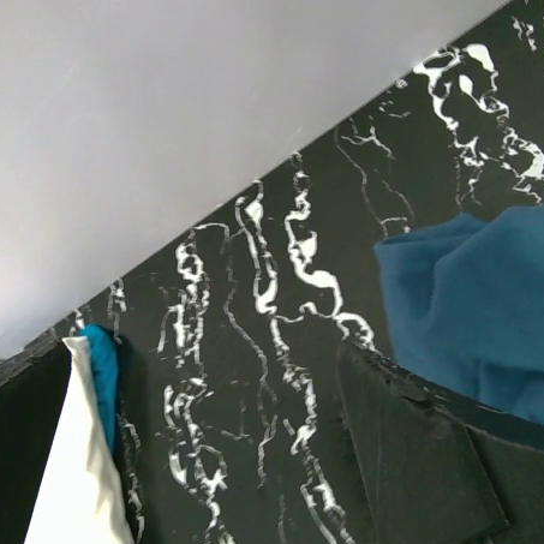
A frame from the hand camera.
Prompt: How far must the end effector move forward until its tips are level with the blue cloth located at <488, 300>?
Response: 3.5 cm

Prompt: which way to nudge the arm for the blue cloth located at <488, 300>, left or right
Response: right

